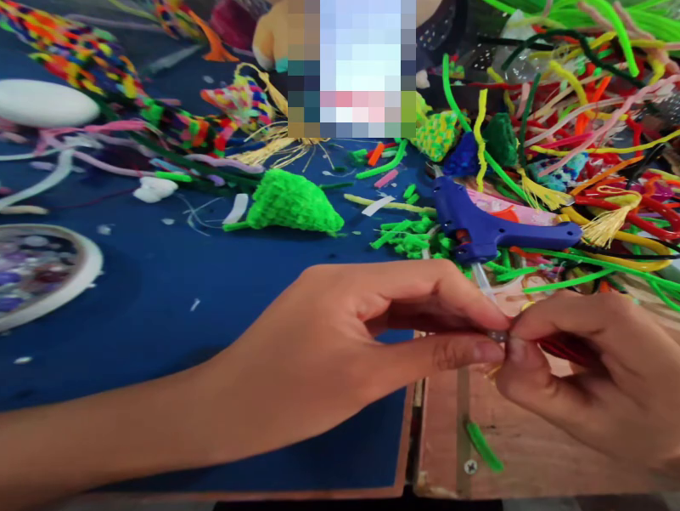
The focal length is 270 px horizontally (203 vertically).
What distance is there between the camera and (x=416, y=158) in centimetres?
27.9

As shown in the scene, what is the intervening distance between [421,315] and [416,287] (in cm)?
3.4

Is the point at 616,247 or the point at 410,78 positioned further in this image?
the point at 410,78

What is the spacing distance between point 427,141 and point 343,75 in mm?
243

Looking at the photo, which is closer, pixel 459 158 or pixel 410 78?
pixel 459 158

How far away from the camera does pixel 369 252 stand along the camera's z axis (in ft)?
0.675

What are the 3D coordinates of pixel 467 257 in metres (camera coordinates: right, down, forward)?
(0.087, 0.002, 0.173)

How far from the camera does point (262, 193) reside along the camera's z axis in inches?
7.73

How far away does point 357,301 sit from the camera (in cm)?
8.8

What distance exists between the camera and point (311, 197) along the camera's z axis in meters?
0.200

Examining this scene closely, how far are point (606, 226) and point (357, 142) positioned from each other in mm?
269

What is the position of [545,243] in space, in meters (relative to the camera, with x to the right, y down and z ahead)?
(0.155, -0.013, 0.172)

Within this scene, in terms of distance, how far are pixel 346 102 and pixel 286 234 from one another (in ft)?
1.060

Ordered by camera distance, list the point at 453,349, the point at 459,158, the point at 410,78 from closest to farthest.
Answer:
the point at 453,349 → the point at 459,158 → the point at 410,78

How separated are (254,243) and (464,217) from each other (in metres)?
0.152

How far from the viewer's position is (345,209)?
23.4cm

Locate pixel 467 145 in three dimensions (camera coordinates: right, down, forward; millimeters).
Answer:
(119, -143, 241)

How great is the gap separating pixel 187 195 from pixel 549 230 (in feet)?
0.908

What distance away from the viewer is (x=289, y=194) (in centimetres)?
19.3

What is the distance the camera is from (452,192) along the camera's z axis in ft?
0.657

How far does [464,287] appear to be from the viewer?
0.283 ft

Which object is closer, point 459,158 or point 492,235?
point 492,235

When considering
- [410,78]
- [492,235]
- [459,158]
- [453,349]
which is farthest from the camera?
[410,78]
